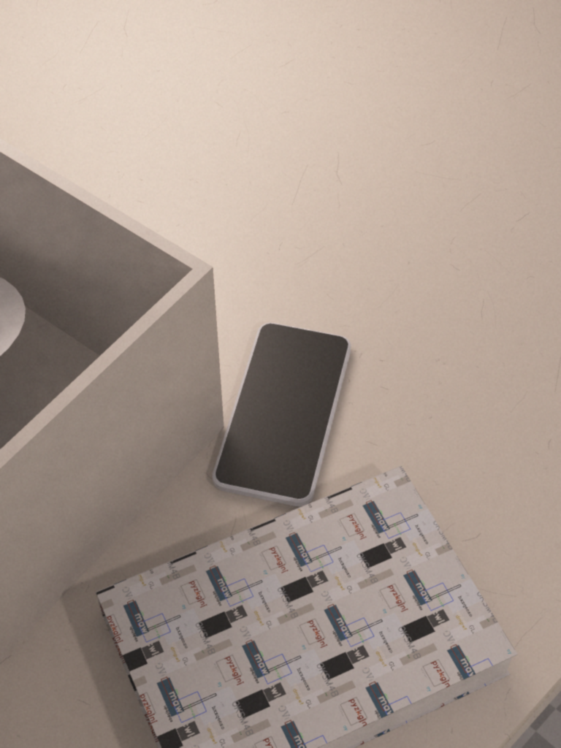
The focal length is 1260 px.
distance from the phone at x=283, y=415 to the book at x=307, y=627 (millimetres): 170
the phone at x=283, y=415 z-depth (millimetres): 870
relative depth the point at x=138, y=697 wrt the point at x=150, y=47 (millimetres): -347
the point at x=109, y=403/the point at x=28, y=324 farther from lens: point at x=28, y=324
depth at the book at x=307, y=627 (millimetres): 753
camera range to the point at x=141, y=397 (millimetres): 746
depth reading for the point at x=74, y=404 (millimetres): 685
